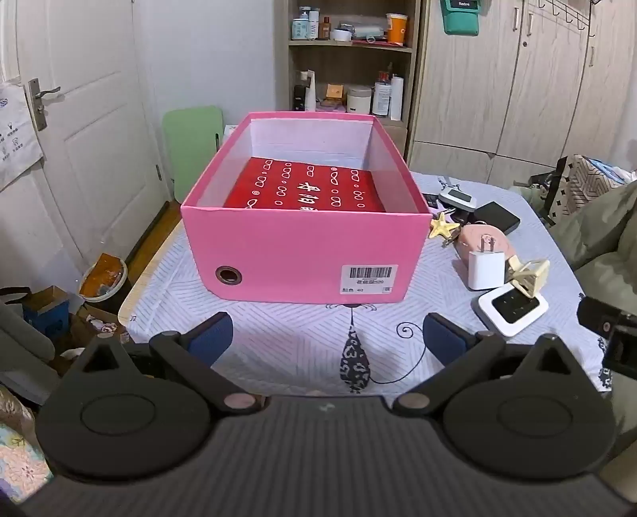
The pink box at 302,259 is how far from the camera? Reply in plain English.
=> Depth: 25.8 centimeters.
What's the distance between the pink box at 302,259 and pixel 192,10? Reply in plain English.
=> About 156.2 centimeters apart.
Of the two, pixel 504,165 and pixel 422,289, which one is farther back? Reply in plain English.
=> Pixel 504,165 is more distant.
I need the actual distance from pixel 393,372 to pixel 504,165, not the on-screen one. Reply in plain English.
=> Looks like 126.8 centimeters.
Check whether the distance from the camera to pixel 393,372 is below 43 centimeters.
=> yes
